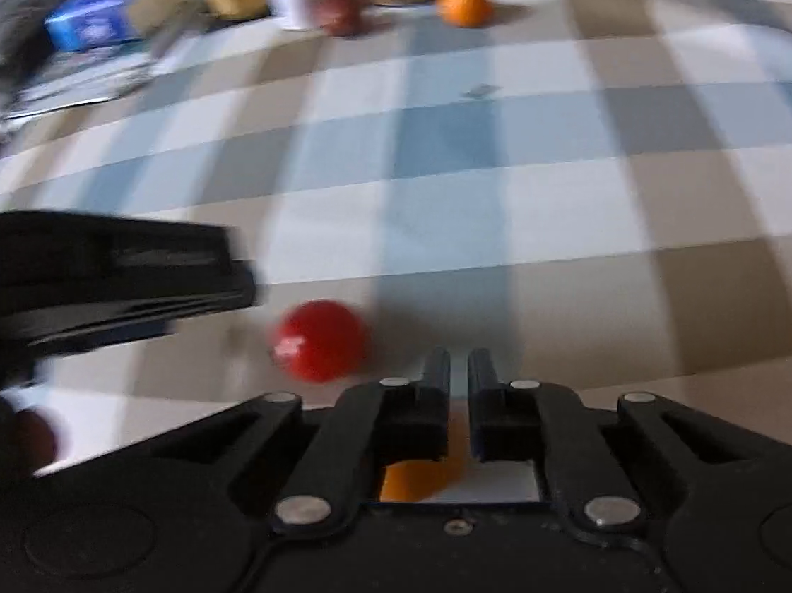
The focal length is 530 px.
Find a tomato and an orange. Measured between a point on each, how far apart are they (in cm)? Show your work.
Tomato: at (321, 341), depth ≈ 19.0 cm
Orange: at (417, 477), depth ≈ 14.4 cm
Offset in the image plane ≈ 5.1 cm
Depth offset = 19.0 - 14.4 = 4.6 cm
Total distance = √(offset in the image plane² + depth offset²) = √(5.1² + 4.6²) = 6.9 cm
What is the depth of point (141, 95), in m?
0.41
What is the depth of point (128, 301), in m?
0.09
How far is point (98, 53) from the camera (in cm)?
46.3
